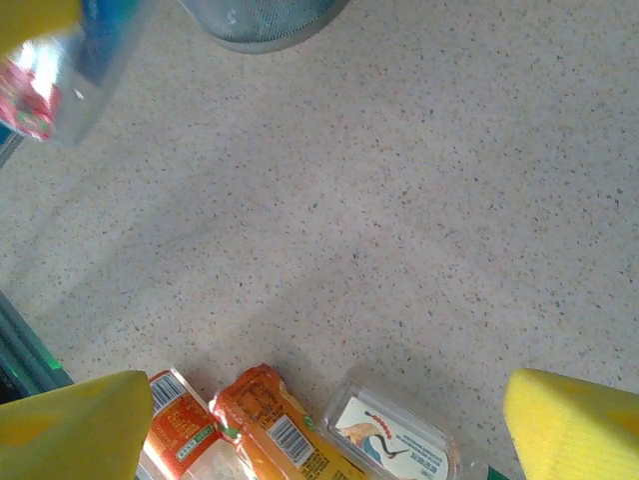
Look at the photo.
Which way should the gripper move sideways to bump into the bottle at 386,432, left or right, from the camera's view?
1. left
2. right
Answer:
2.
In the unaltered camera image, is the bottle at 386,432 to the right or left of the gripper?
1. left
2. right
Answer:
2.
